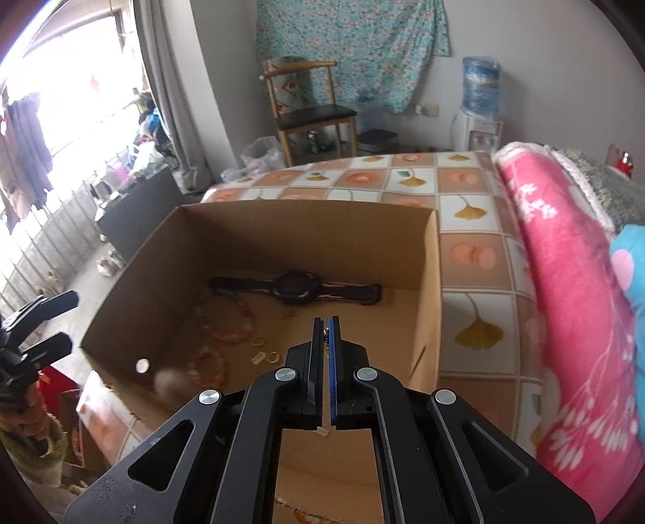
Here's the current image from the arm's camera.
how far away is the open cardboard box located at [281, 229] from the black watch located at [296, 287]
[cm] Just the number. 6.7
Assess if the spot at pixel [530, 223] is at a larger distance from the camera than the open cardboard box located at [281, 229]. Yes
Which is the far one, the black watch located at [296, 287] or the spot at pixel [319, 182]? spot at pixel [319, 182]
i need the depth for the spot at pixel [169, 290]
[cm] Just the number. 26.8
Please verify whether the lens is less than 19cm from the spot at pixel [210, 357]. No
